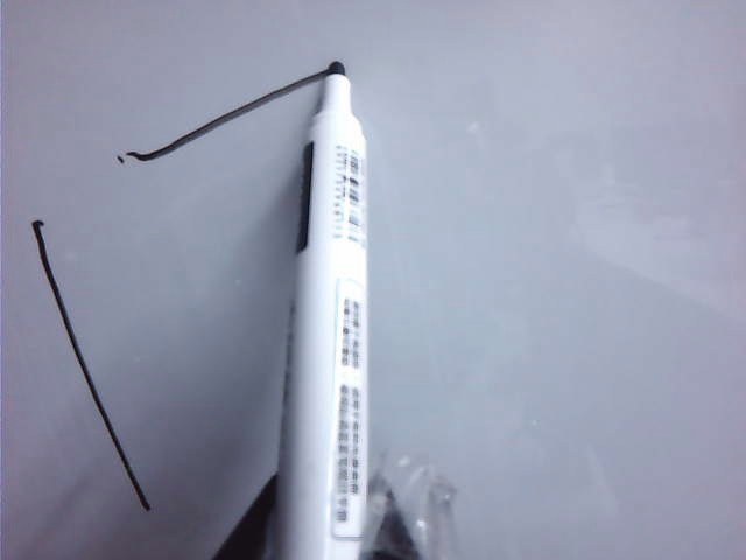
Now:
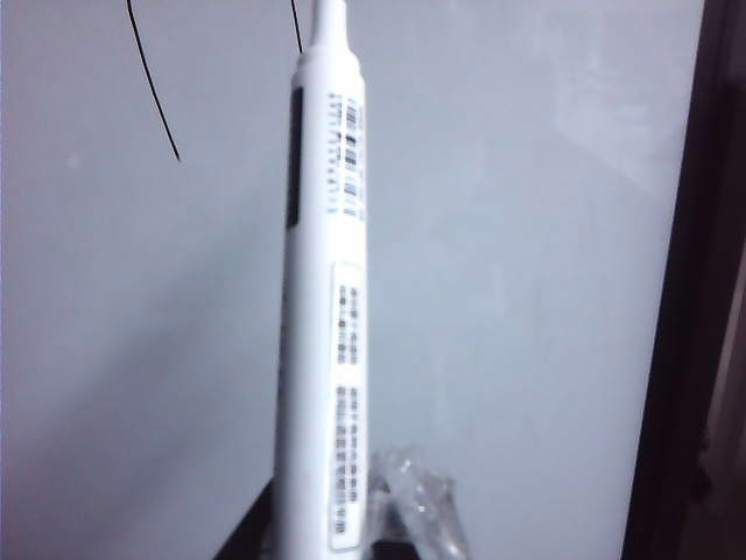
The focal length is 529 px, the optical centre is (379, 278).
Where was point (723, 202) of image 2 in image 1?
out of view
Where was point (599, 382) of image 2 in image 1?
out of view
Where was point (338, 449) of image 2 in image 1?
moved
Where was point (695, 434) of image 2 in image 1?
out of view
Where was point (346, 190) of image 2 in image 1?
moved
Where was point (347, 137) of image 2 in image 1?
moved
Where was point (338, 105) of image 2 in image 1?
moved
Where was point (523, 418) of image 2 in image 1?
out of view
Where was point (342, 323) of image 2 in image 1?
moved
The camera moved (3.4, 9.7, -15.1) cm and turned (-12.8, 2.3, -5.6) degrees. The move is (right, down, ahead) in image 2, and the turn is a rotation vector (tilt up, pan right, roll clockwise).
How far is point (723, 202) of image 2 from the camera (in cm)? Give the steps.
Same point in image 1: out of view, so can't triangulate
Depth ≈ 32.2 cm
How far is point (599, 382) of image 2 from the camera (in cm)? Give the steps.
Same point in image 1: out of view, so can't triangulate
Depth ≈ 37.8 cm
